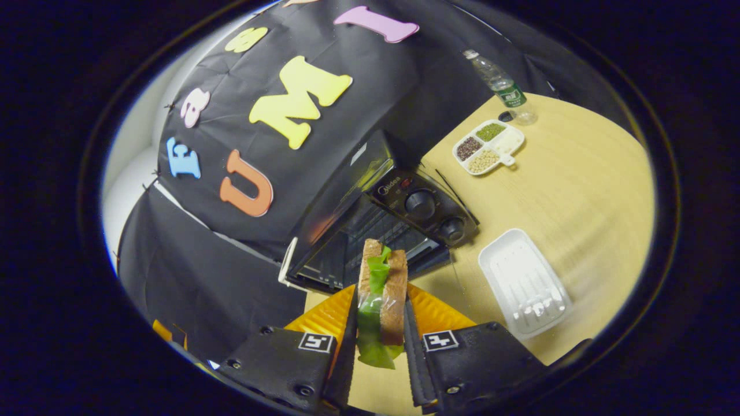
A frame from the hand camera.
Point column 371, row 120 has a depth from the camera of 54.7 centimeters.
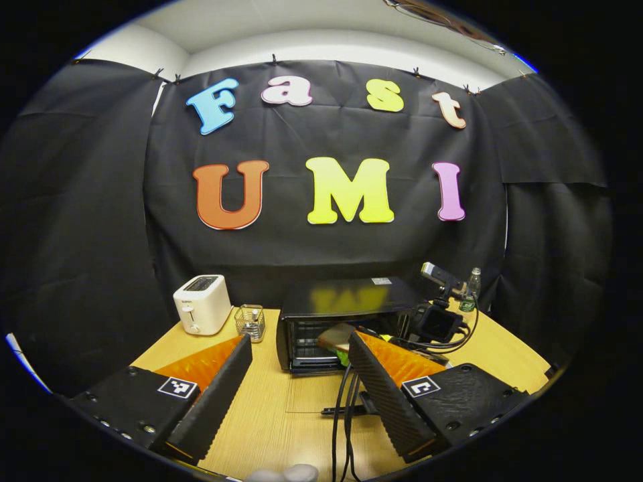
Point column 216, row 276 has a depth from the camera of 62.3 centimeters.
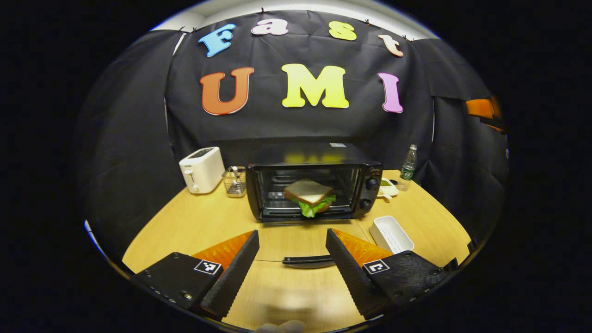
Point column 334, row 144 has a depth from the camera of 47.7 centimeters.
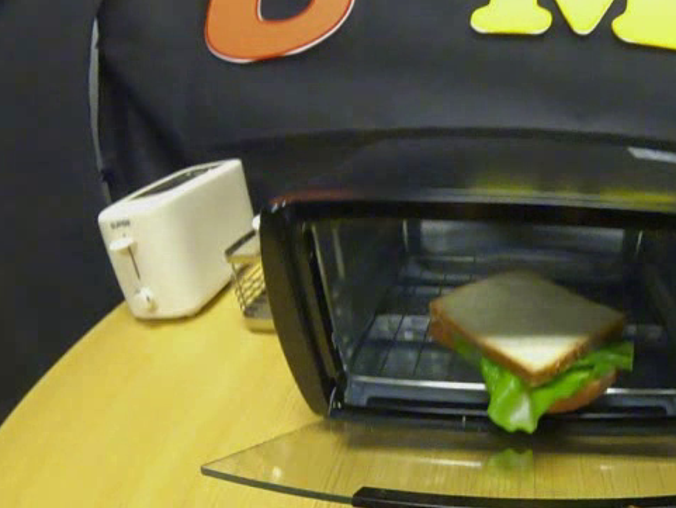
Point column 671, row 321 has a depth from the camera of 24.1 centimeters.
